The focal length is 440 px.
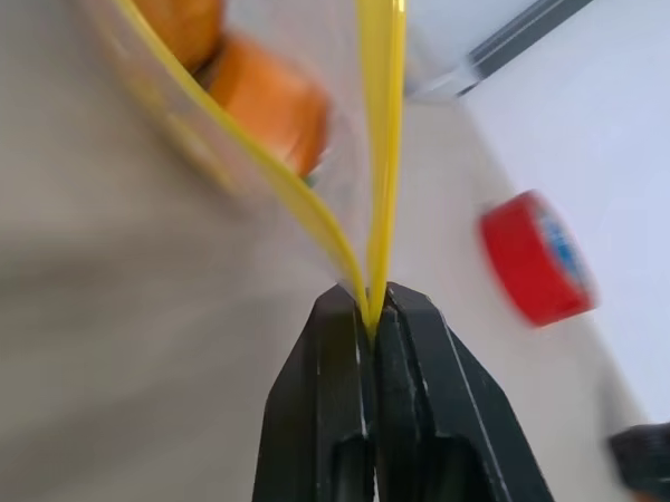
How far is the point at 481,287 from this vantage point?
35.4cm

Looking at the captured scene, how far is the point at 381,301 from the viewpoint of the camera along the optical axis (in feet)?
0.24

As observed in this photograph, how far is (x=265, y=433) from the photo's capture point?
62mm

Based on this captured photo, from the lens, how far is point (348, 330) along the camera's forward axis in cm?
7.0

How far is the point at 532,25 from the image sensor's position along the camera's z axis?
0.69m

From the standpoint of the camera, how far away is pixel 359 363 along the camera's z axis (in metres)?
0.07

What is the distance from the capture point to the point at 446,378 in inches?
2.48

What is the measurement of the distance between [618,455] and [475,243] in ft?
0.72

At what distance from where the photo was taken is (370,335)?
0.07m

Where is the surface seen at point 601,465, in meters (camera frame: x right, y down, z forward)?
(0.224, 0.181, 0.371)

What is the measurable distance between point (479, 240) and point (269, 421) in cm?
37.1

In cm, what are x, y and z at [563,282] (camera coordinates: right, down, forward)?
(17.8, 2.5, 34.5)

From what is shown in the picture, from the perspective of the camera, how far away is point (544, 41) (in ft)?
2.26

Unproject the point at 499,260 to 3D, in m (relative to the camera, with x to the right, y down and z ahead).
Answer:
(0.138, 0.008, 0.373)
